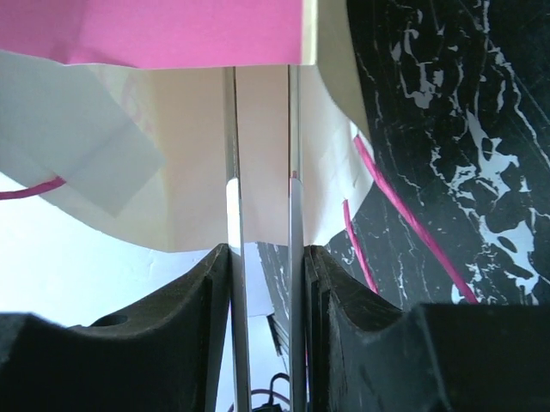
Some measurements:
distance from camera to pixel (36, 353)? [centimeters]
4.0 cm.
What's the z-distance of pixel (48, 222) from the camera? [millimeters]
688 mm.
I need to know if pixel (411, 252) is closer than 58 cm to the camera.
Yes.
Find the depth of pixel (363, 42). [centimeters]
22.2 cm.
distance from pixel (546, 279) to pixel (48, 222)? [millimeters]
752 mm.
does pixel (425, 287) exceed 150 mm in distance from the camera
Yes.
